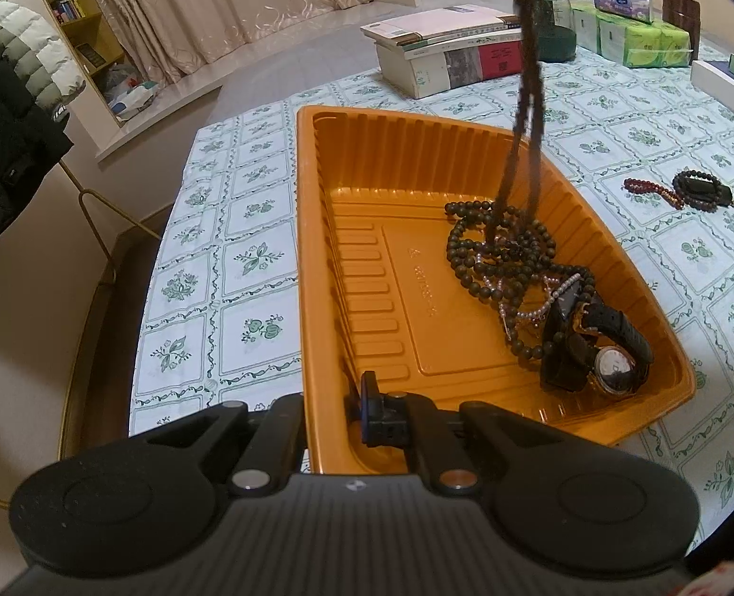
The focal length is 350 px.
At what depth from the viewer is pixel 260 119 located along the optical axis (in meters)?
0.575

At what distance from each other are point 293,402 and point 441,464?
0.166ft

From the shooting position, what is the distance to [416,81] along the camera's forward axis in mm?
463

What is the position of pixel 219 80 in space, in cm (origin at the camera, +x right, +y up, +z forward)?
(-56.5, 84.1, 109.1)

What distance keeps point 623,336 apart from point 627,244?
5.26 inches

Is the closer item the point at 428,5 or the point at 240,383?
the point at 240,383

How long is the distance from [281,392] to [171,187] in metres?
1.486

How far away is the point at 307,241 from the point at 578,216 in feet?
0.639

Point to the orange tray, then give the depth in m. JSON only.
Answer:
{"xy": [312, 284], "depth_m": 0.142}

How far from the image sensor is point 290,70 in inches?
29.60

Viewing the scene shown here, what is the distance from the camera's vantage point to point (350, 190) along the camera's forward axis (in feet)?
0.919

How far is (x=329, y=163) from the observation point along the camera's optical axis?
261 millimetres

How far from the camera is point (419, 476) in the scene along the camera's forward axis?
0.221ft

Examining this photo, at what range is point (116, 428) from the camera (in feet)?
2.944

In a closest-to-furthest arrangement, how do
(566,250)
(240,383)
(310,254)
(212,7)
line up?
(310,254) < (566,250) < (240,383) < (212,7)

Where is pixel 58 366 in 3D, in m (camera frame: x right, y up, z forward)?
(-1.092, -0.253, 0.879)

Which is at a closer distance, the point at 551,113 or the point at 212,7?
the point at 551,113

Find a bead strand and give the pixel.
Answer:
[535,134]

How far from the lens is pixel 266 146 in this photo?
1.629 ft
